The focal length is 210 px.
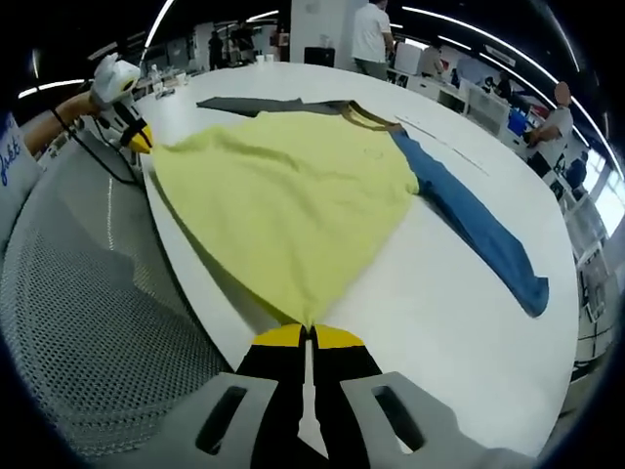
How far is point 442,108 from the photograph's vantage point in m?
0.651

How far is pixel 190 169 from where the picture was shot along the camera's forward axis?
0.256 meters

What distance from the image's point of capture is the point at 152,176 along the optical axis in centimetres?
26.8

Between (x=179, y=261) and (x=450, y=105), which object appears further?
(x=450, y=105)

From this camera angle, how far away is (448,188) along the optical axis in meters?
0.259

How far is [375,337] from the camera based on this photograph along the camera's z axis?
5.74 inches

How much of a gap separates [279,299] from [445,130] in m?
0.639

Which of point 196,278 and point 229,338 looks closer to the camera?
point 229,338

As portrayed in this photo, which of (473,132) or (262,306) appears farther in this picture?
(473,132)

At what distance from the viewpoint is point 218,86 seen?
2.175 ft

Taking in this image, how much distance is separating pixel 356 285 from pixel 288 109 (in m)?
0.413

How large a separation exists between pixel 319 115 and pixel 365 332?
418 millimetres

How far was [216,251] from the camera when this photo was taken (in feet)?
0.602

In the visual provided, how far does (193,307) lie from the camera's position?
0.153 metres

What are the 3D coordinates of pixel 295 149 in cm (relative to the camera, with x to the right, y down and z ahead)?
(-2.2, -13.2, 29.7)

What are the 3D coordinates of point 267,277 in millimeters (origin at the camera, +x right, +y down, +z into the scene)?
(-35, 35, 167)

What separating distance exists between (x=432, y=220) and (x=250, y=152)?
0.273 m

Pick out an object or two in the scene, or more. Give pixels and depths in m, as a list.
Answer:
- garment [293,195]: 0.231 m
- table [439,322]: 0.150 m
